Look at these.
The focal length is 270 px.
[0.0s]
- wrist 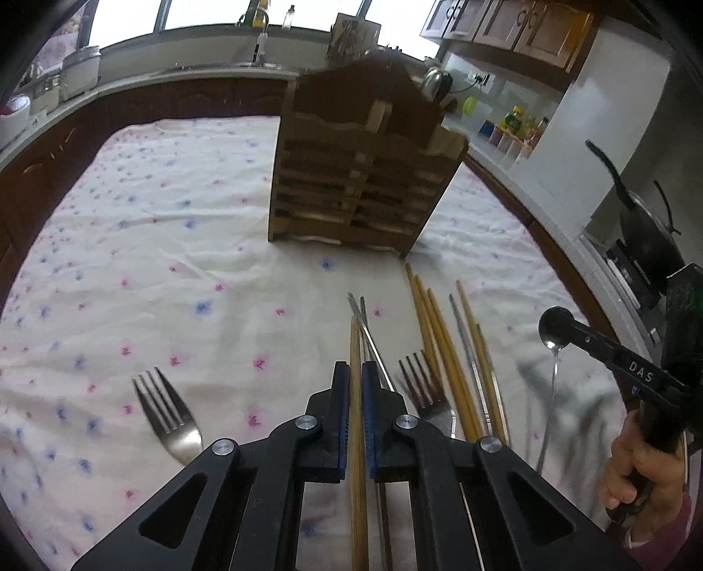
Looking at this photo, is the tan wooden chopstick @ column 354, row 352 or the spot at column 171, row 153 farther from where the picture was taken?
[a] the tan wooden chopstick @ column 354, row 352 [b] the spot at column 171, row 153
b
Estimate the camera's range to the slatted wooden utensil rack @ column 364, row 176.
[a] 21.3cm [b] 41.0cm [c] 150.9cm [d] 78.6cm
a
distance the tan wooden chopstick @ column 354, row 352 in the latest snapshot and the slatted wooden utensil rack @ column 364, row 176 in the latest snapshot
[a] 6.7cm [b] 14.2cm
b
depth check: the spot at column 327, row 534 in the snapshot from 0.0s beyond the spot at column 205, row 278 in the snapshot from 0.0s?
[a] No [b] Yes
a
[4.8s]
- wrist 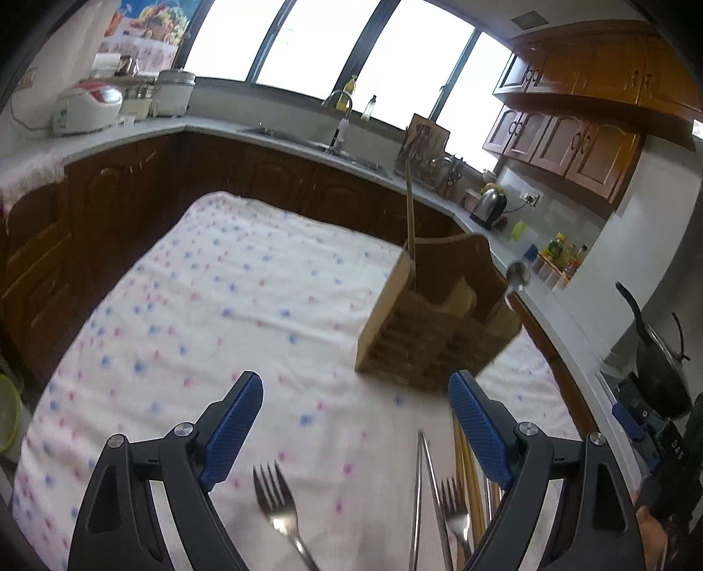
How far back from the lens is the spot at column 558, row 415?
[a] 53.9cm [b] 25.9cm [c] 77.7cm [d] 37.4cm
d
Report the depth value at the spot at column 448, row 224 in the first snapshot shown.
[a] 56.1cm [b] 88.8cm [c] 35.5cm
c
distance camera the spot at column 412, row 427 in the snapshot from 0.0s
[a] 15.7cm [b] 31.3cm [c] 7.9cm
c
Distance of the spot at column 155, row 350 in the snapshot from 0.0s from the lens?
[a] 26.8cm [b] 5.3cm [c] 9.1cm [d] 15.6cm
d
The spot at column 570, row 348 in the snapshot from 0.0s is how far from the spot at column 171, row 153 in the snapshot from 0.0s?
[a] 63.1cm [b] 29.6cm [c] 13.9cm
a
